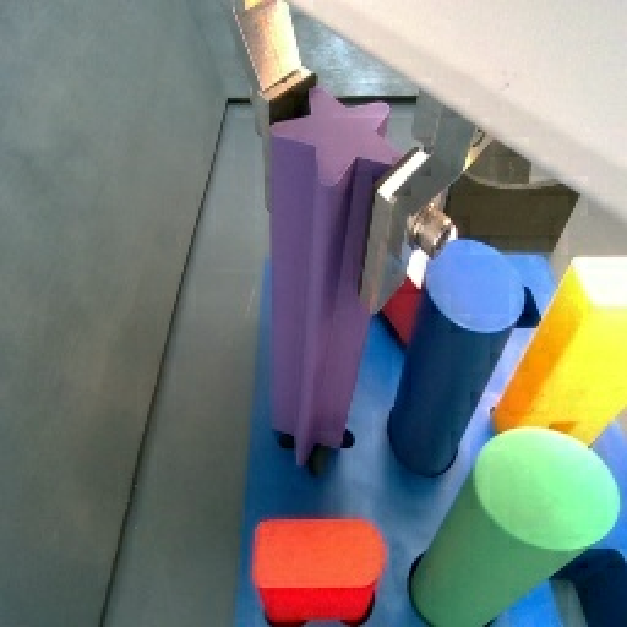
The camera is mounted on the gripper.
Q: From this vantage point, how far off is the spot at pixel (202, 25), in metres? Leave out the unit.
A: 0.529
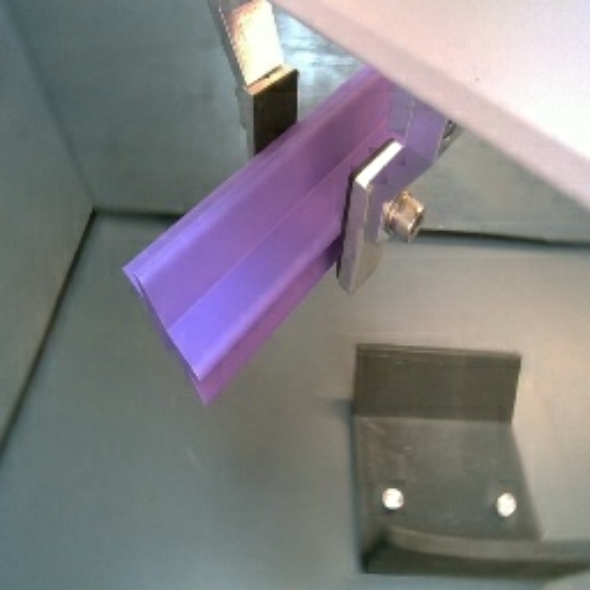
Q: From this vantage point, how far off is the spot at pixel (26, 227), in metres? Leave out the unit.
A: 0.298
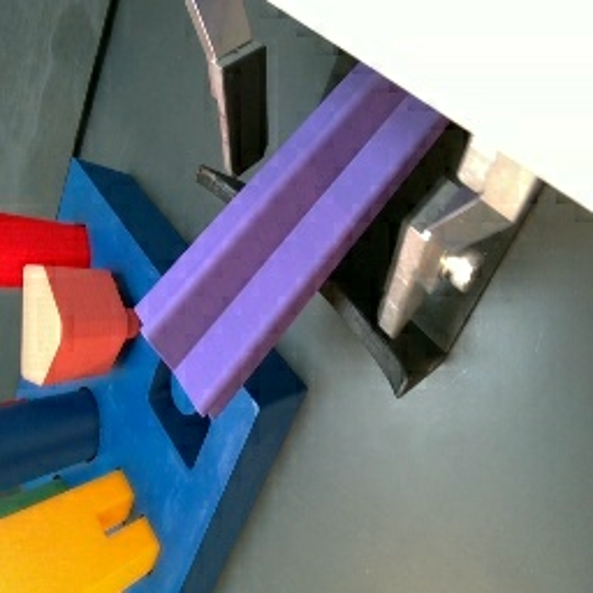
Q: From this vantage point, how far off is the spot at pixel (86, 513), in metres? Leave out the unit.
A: 0.219
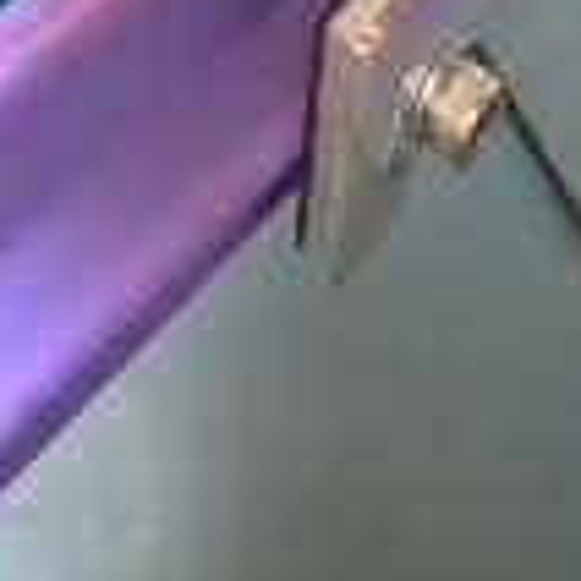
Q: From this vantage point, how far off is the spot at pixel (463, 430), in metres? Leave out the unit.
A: 0.302
